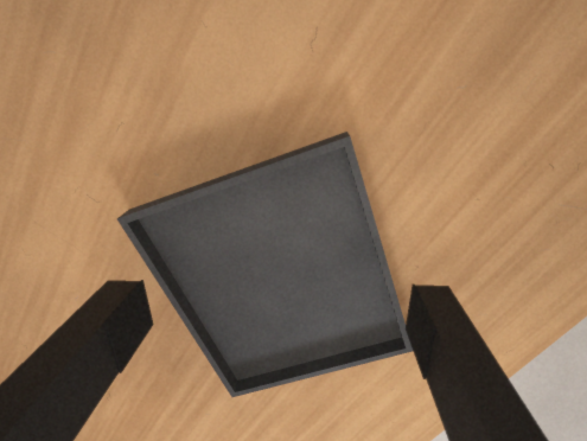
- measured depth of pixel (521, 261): 0.16 metres.
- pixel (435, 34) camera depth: 0.12 metres.
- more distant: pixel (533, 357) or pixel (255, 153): Pixel (533, 357).
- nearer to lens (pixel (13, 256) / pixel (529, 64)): Pixel (529, 64).
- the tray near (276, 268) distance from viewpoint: 0.16 metres.
